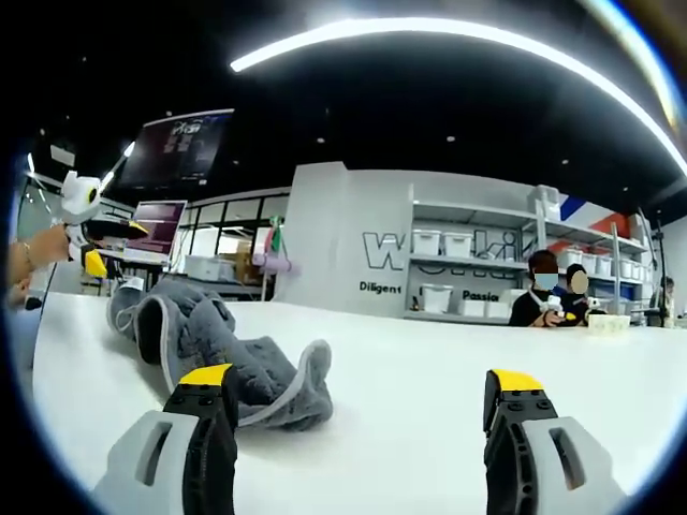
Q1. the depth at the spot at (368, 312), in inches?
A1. 111in.

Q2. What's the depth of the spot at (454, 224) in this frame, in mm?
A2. 2676mm.

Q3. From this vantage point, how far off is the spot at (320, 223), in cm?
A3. 300cm.

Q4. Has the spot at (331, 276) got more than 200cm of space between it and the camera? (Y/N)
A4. Y.

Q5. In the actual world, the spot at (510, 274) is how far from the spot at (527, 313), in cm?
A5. 172cm.

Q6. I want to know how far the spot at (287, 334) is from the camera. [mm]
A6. 517mm.

